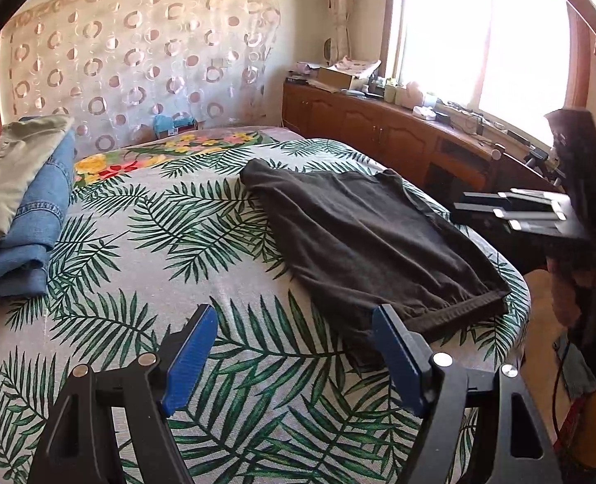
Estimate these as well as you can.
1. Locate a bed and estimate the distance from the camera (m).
(235, 281), 0.20 m
